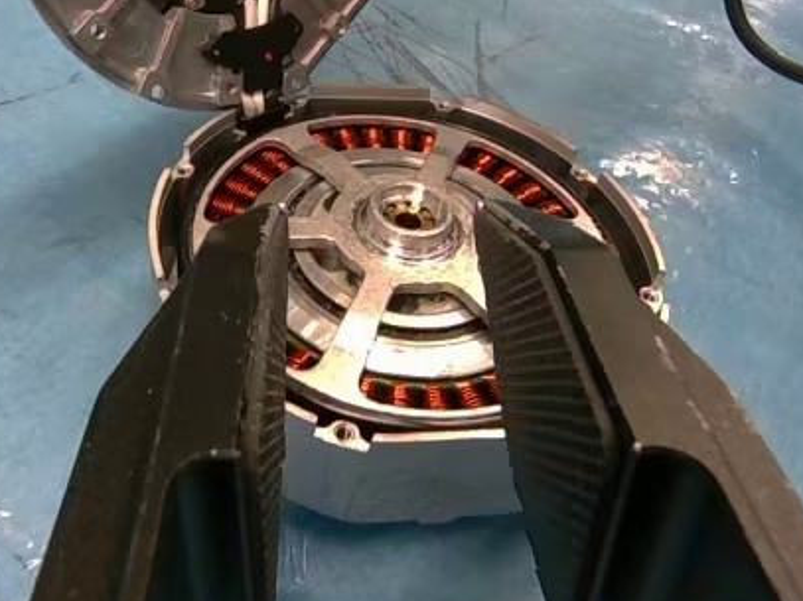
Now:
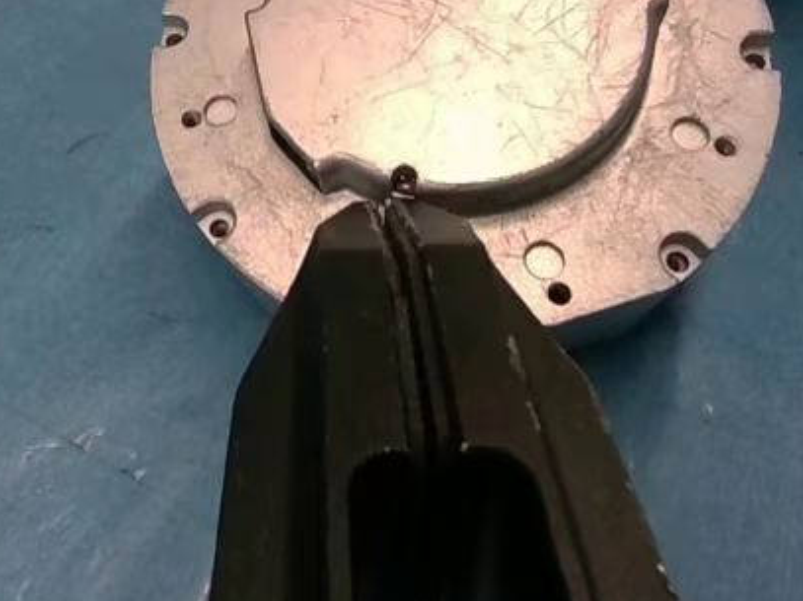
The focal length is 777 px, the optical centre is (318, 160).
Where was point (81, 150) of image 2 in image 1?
[63, 249]
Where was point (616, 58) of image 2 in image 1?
hidden
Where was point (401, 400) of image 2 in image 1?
on the gripper
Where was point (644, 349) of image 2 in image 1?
hidden
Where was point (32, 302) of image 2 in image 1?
out of view
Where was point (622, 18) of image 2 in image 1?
hidden
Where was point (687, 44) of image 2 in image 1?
hidden
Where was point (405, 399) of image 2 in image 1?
on the gripper
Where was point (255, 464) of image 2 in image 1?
on the gripper
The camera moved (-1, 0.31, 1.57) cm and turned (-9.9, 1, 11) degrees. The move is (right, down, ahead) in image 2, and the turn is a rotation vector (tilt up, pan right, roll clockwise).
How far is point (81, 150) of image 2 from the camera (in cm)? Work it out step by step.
Same point in image 1: (63, 249)
Lens distortion: small
With the camera's turn undone = (63, 249) rotated by (9.9, -1, -11) degrees = (59, 163)
Disparity in x = 59 − 81 = -22 px
Pixels from centre = 59 − 318 = -259 px
Depth = (focal length × move right − pixels from centre × move ahead) / disparity = (777 × (-1) − (-259) × 1.57) / (-22) = (-777 − (-406.63)) / (-22) = -370.37 / (-22) = 16.8 cm
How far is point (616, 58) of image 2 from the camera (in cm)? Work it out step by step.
Same point in image 1: hidden, so can't triangulate
Estimated depth ≈ 11.0 cm
